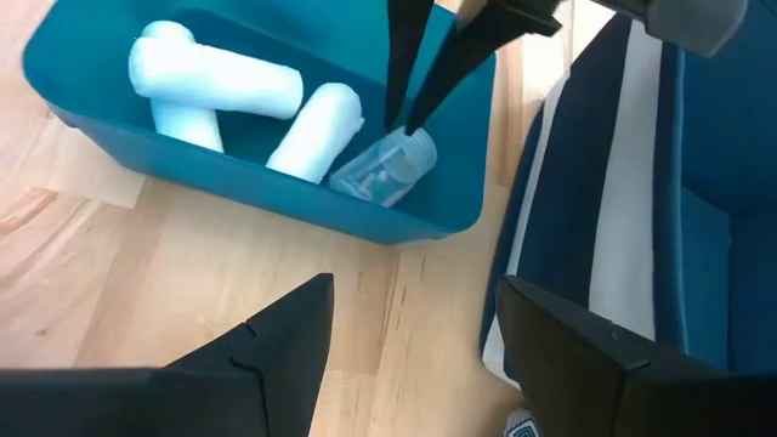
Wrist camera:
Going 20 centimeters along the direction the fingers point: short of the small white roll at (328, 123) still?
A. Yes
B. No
B. No
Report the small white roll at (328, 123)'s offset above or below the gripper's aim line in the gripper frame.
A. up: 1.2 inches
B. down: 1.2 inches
A. up: 1.2 inches
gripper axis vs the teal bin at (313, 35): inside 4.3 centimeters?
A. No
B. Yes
A. No
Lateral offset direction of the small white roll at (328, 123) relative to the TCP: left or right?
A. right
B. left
B. left
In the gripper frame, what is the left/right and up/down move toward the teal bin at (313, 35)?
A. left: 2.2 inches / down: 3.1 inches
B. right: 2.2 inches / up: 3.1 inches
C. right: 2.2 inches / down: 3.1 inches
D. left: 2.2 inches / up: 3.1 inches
D. left: 2.2 inches / up: 3.1 inches
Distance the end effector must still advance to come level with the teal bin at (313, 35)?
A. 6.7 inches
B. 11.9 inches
A. 6.7 inches
